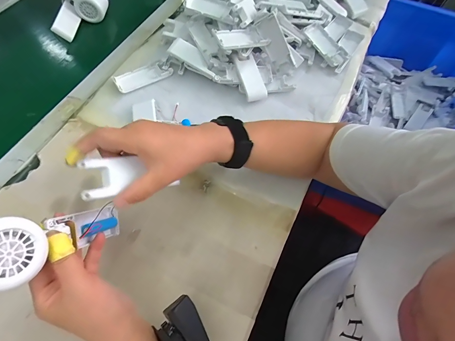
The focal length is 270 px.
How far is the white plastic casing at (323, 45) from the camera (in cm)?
53.3
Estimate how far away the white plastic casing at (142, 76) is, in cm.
49.4
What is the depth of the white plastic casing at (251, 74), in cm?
49.0
